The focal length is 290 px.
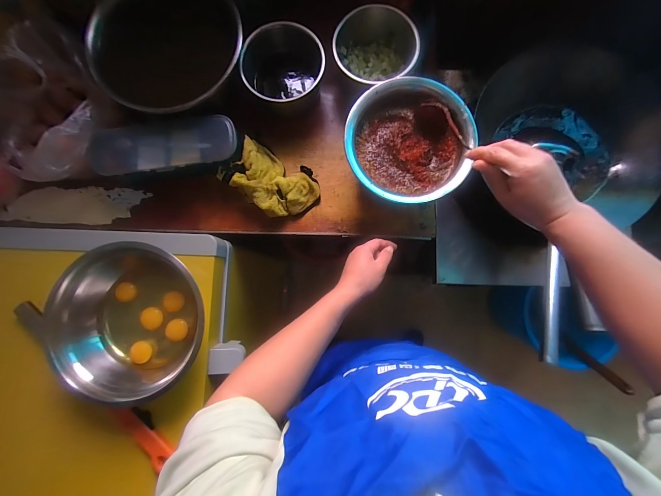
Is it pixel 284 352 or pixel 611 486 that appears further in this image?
pixel 284 352

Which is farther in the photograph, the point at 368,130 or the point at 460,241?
the point at 460,241

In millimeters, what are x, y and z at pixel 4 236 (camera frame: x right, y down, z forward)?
(-558, -20, 490)

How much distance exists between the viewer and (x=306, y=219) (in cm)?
57.3

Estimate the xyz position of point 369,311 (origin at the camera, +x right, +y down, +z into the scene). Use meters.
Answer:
(0.178, 0.289, 1.296)

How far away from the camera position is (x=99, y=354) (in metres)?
0.456

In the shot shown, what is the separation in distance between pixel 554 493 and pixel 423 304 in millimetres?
1142

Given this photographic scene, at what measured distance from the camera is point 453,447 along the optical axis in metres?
0.188

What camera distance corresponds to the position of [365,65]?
57.8cm

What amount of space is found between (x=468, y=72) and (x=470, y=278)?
0.521 meters

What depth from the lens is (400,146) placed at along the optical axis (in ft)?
1.621

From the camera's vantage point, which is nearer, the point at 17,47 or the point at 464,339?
the point at 17,47

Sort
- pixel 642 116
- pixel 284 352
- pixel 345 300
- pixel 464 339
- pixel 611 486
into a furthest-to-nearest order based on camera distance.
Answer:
pixel 464 339 > pixel 642 116 > pixel 345 300 > pixel 284 352 > pixel 611 486

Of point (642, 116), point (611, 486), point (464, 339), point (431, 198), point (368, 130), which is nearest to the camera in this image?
point (611, 486)

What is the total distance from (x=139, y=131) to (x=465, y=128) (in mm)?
563

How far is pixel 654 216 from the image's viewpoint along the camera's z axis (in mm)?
740

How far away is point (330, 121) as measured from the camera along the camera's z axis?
0.602 m

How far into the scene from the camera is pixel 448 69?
699 millimetres

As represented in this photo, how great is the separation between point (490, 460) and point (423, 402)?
5.7cm

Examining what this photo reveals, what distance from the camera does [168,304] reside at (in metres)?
0.489

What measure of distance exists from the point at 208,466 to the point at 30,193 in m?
0.665

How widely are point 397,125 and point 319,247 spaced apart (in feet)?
2.240

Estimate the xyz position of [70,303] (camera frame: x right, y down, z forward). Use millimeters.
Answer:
(-415, 89, 457)
